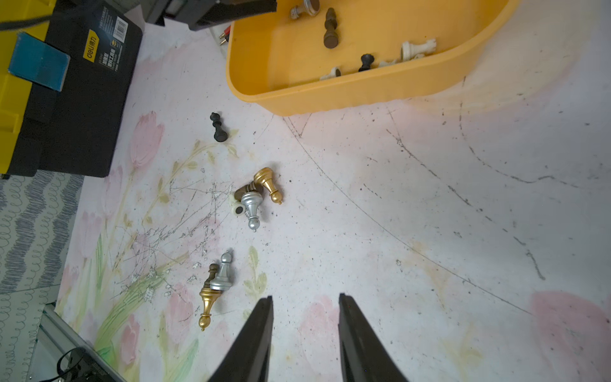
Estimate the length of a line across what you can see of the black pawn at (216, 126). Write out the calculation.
Real size: about 4.7 cm
Endpoints: (211, 113), (223, 141)
Size in the image = sqrt((223 - 211)^2 + (141 - 113)^2) = 30 px
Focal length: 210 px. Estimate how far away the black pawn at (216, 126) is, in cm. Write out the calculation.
Distance = focal length * real size / size in the image = 210 * 4.7 / 30 = 32.9 cm
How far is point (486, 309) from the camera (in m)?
0.157
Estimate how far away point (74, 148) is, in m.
0.408
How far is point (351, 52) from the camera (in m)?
0.236
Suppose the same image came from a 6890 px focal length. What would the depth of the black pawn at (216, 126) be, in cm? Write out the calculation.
Distance = focal length * real size / size in the image = 6890 * 4.7 / 30 = 1079.4 cm
